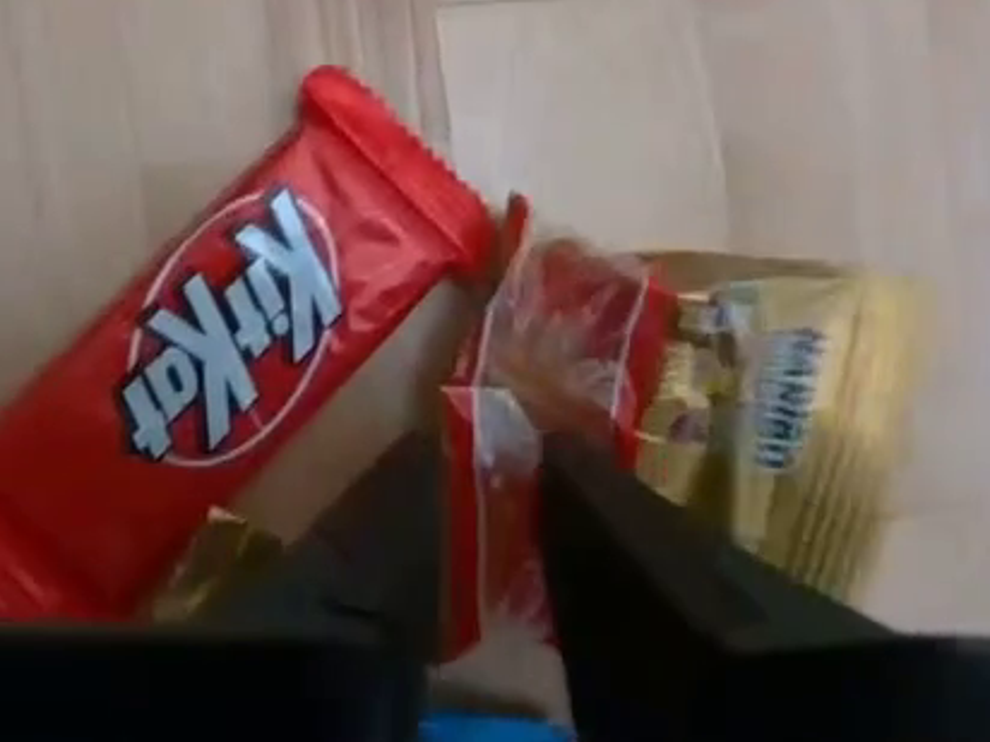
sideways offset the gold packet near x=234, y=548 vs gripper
Left: 37 millimetres

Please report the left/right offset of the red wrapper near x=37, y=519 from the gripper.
Left: 60 millimetres

